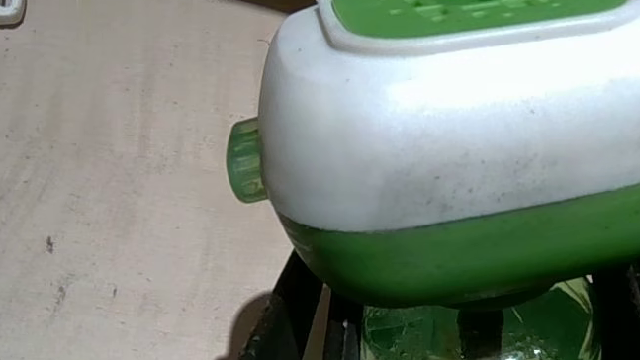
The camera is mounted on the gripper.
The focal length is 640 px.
Q1. From this vantage point, how far off is the surface at (394,7)? Roughly is fine.
A1. 8 cm from the camera.

Q2. distance from camera to the surface at (394,45)? Roughly is fine.
A2. 7 cm.

Q3. Give the depth of the surface at (121,21) relative to the camera. Roughly is fine.
A3. The surface at (121,21) sits about 25 cm away.

